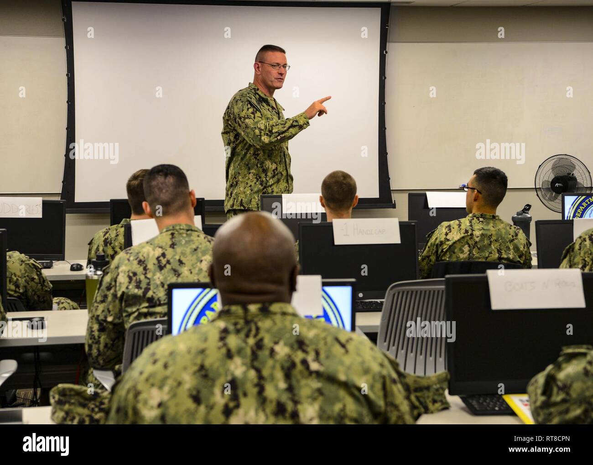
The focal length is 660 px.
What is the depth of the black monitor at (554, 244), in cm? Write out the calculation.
Edges: (554, 219), (554, 268)
True size ≈ 25.0 cm
Apparent size = 268 - 219 = 49 px
Distance from the camera = focal length · true size / apparent size = 660 · 25.0 / 49 = 336.7 cm
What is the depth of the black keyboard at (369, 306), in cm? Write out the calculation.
Edges: (355, 306), (382, 306)
True size ≈ 12.2 cm
Apparent size = 382 - 355 = 27 px
Distance from the camera = focal length · true size / apparent size = 660 · 12.2 / 27 = 298.2 cm
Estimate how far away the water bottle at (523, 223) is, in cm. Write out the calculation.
Edges: (529, 203), (529, 239)
True size ≈ 26.4 cm
Apparent size = 239 - 203 = 36 px
Distance from the camera = focal length · true size / apparent size = 660 · 26.4 / 36 = 484.0 cm
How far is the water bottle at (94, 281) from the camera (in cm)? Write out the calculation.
Edges: (107, 258), (86, 308)
True size ≈ 26.5 cm
Apparent size = √((107 - 86)² + (308 - 258)²) = 54 px
Distance from the camera = focal length · true size / apparent size = 660 · 26.5 / 54 = 323.9 cm
